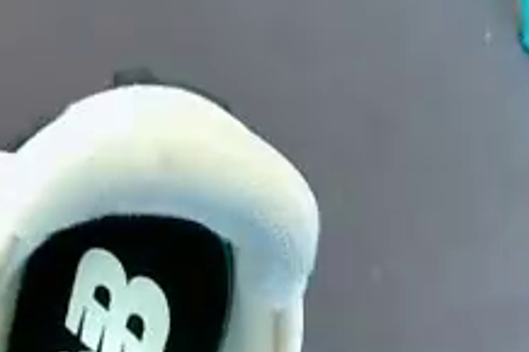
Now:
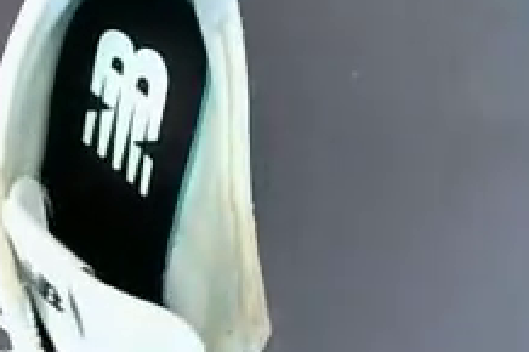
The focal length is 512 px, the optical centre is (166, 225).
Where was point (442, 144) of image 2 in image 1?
[455, 335]
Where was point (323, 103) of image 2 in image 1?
[336, 301]
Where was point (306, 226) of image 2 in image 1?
out of view
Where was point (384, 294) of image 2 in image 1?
out of view
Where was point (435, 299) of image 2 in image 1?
out of view
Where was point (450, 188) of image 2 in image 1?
out of view
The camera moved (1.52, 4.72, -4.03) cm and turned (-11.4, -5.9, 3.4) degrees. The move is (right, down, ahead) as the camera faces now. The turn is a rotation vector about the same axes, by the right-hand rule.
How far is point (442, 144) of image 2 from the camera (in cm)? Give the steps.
Same point in image 1: (455, 335)
Lens distortion: too large to triangulate
Depth by eye ≈ 25.3 cm
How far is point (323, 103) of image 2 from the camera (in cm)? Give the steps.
Same point in image 1: (336, 301)
Lens distortion: too large to triangulate
Depth by eye ≈ 24.0 cm
